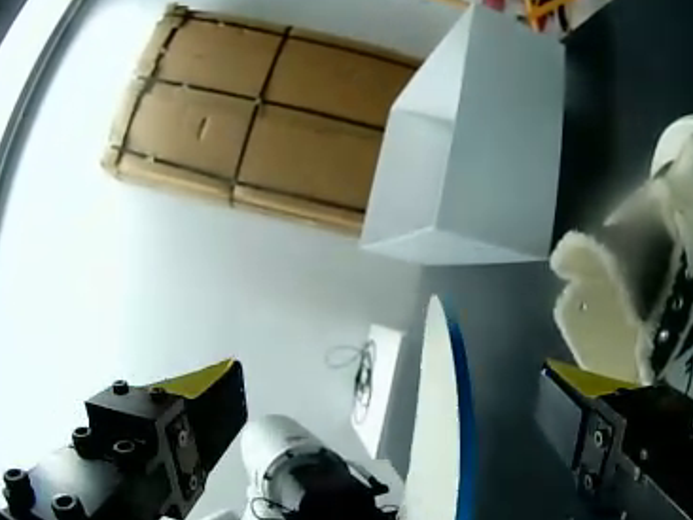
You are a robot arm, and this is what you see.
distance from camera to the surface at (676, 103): 0.23 m
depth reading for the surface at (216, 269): 1.55 m
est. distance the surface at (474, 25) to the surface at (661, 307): 0.38 m
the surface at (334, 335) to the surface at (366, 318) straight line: 0.15 m
